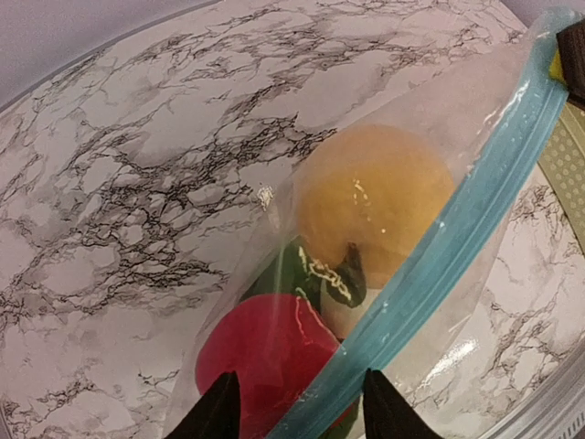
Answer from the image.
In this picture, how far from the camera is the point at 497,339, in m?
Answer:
Somewhere near 0.277 metres.
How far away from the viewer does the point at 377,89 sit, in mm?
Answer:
Approximately 360 millimetres.
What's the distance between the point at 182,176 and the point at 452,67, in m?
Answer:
It's about 0.409 metres.
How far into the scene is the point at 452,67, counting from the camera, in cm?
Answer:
Estimated at 38.4 centimetres.
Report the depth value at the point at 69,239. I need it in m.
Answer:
I'd say 0.292 metres.
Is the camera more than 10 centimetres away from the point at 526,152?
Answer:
No
